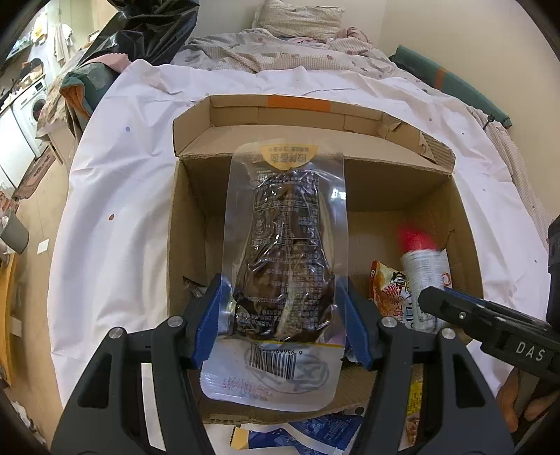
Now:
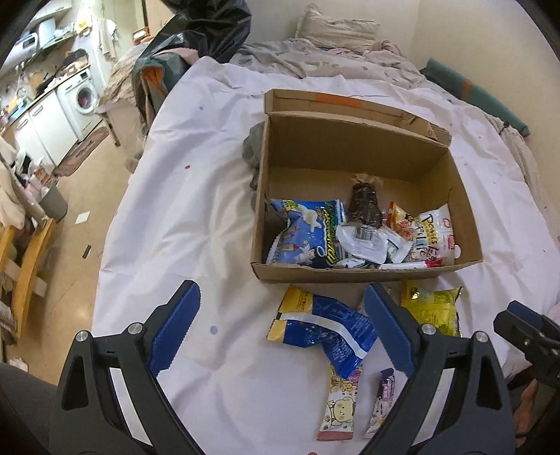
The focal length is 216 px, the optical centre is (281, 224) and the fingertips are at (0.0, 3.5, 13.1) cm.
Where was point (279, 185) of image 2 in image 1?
[219, 245]
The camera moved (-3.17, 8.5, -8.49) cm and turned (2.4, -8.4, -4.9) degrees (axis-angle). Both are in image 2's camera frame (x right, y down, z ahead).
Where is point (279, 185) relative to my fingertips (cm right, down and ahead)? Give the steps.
In image 1: (219, 245)
Lens distortion: small
With the camera's turn undone = (219, 245) rotated by (-2.4, 8.4, 4.9) degrees = (250, 249)
Shift in y = 249 - 185 = 64 px
Pixels from centre = 249 - 224 = 25 px
Depth = (focal length * move down - pixels from centre * move ahead) / shift = (216 * 8.5 - 25 * (-8.49)) / 64 = (1836 - (-212.25)) / 64 = 2048.25 / 64 = 32.0 cm
Right of the camera = (x - centre x) * depth / focal length = (279 - 281) * 32.0 / 216 = -0.3 cm
Down from the camera = (y - centre y) * depth / focal length = (185 - 224) * 32.0 / 216 = -5.8 cm
Offset = (right, down, depth) - fingertips = (-0.3, -5.8, 32.0) - (0.0, 3.5, 13.1) = (-0.3, -9.3, 18.9) cm
Between the fingers? no
